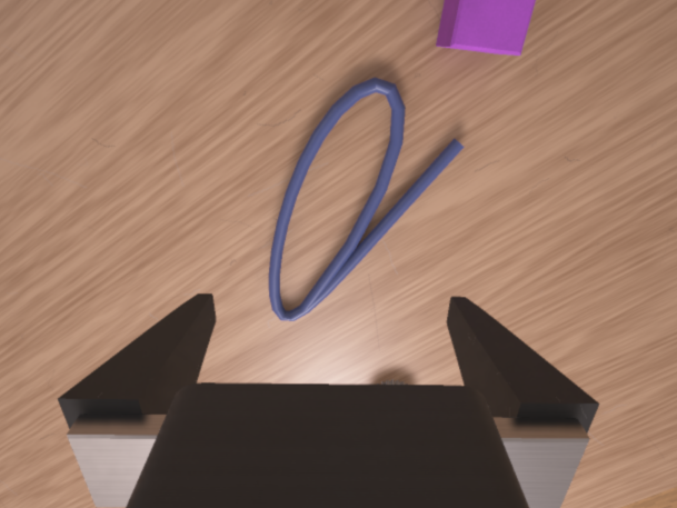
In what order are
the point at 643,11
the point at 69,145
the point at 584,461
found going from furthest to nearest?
1. the point at 584,461
2. the point at 69,145
3. the point at 643,11

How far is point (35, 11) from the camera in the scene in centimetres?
18.3

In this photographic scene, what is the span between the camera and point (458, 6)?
0.160 metres

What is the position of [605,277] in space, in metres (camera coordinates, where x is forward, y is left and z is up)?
(0.246, -0.155, -0.014)

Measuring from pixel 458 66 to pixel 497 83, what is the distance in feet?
0.068

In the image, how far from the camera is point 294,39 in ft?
0.620

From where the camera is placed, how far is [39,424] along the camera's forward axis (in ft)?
0.962

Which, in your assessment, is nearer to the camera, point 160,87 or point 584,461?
point 160,87

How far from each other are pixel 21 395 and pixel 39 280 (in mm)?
95

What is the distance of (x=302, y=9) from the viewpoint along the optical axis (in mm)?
184

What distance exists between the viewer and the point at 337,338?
26.4 cm

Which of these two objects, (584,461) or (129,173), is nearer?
(129,173)

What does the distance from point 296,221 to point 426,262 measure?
0.077 metres

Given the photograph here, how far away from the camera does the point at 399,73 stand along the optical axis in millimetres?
196

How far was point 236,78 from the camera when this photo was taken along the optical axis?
196 mm

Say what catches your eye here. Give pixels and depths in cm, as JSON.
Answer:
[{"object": "block", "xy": [487, 17], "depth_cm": 16.1}]

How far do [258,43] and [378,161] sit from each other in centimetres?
7.8

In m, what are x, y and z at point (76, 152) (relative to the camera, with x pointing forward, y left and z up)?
(0.210, 0.130, 0.050)
